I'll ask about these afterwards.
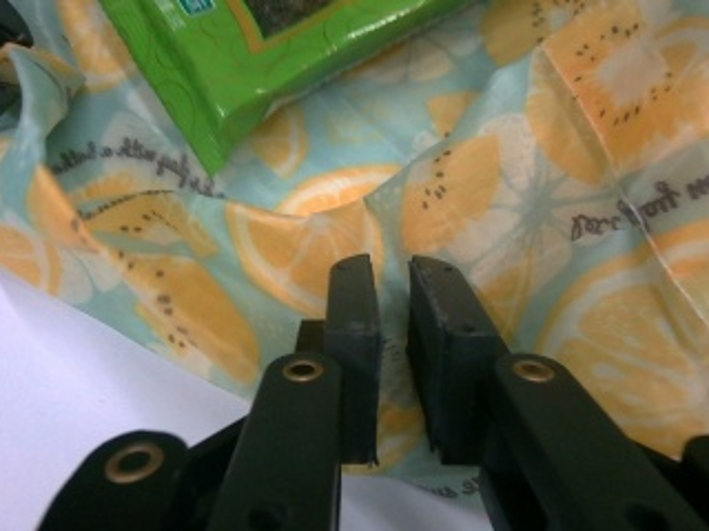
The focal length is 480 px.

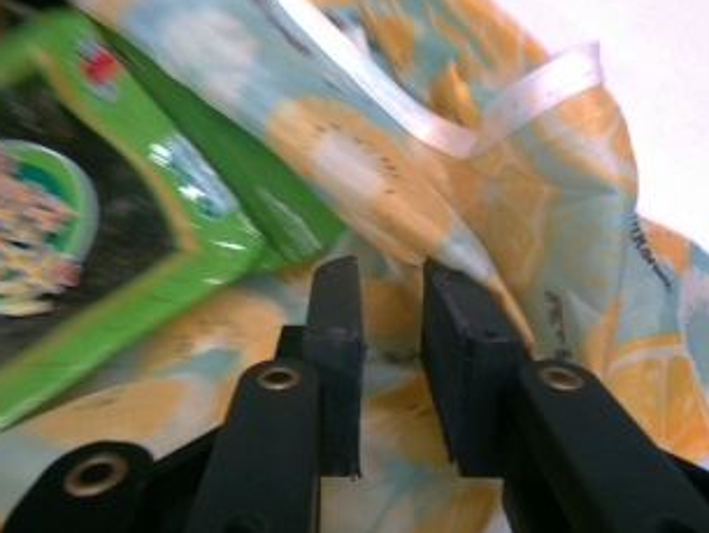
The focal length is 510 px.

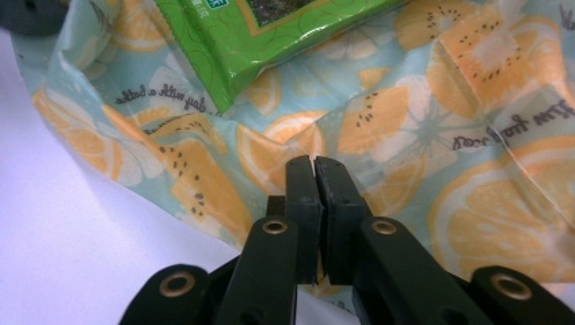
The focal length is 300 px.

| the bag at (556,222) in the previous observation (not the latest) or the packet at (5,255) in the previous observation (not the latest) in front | the bag |
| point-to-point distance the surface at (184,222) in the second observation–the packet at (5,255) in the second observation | 0.049m |
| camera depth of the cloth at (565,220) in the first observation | 0.095m |
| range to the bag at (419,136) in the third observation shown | 0.095m |
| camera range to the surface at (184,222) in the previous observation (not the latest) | 0.137m |
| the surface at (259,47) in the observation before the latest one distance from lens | 0.135m |
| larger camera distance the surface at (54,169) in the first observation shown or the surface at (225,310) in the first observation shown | the surface at (54,169) in the first observation shown |
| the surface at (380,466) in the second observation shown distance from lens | 0.096m |
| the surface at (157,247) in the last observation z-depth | 0.113m |
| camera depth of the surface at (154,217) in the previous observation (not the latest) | 0.138m |
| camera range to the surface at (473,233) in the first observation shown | 0.095m |
